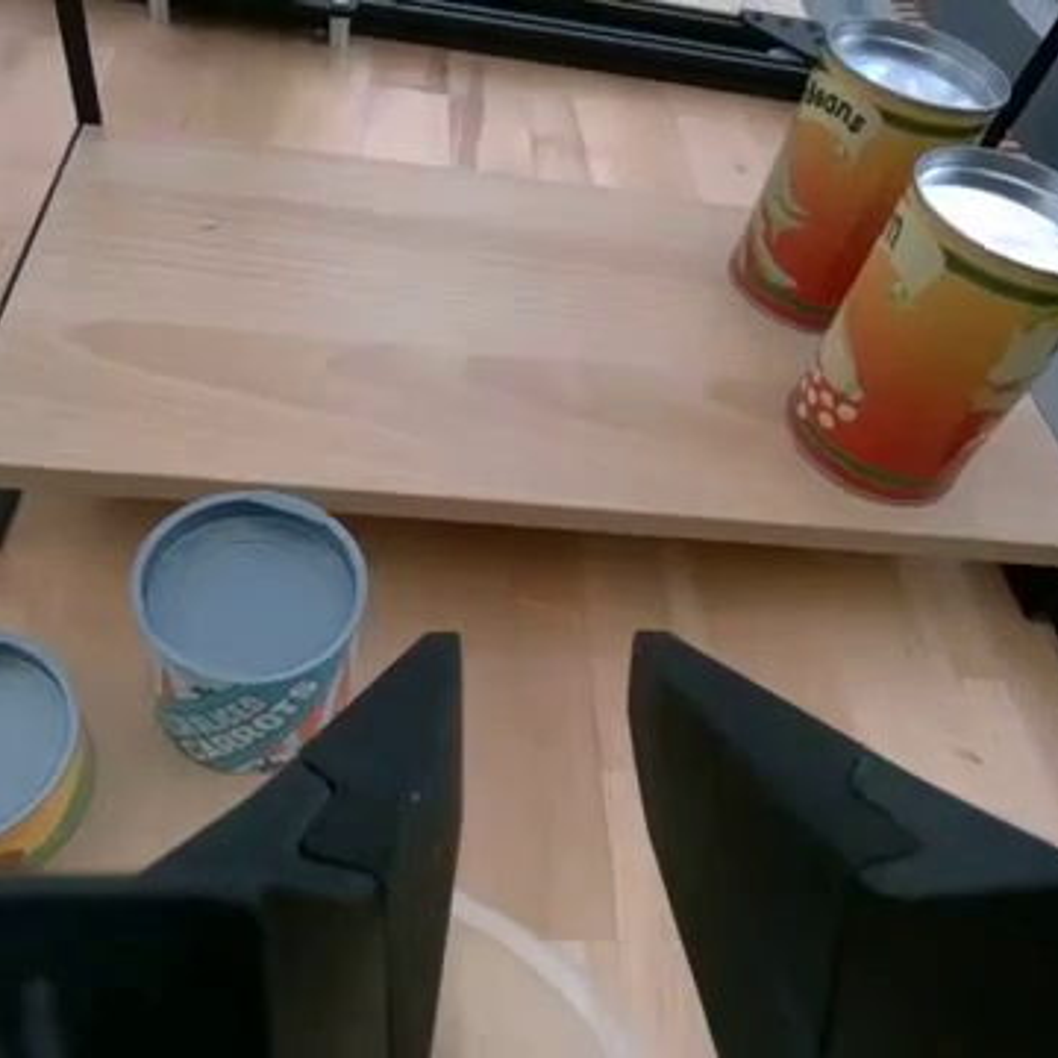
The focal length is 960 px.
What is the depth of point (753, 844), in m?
0.074
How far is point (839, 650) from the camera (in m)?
0.353
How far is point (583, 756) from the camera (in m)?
0.310
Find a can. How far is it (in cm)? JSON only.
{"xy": [1006, 251], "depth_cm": 27.0}
